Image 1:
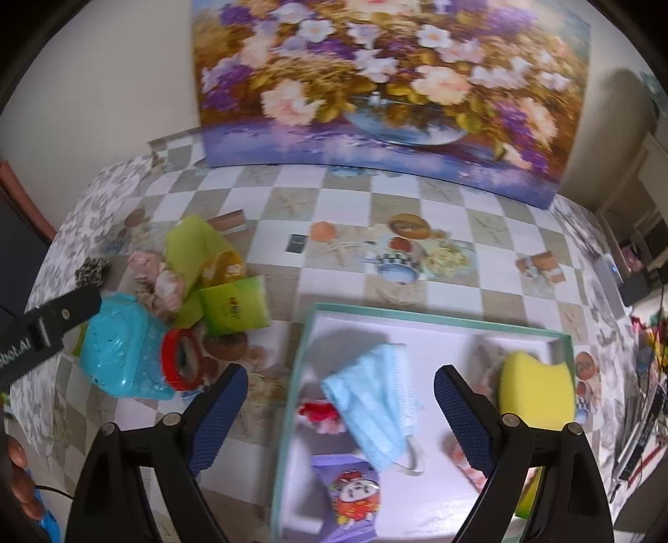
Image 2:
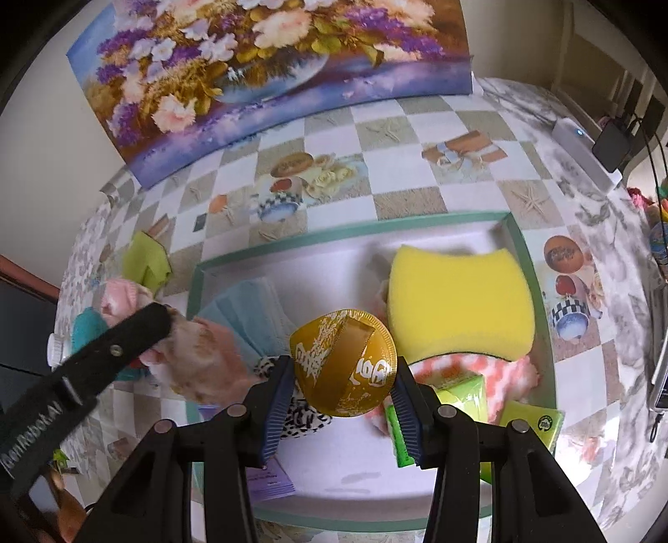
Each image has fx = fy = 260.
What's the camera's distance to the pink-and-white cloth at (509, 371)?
148 millimeters, roughly.
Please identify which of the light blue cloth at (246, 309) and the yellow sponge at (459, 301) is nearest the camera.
It looks like the yellow sponge is nearer.
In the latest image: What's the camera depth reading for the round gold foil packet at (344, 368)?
Estimated at 106 millimeters.
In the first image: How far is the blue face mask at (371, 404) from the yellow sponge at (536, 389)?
It's about 148 millimeters.
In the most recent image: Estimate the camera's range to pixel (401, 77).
Its depth is about 246 millimeters.
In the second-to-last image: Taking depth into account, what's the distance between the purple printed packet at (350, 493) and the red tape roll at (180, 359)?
That's roughly 180 millimeters.
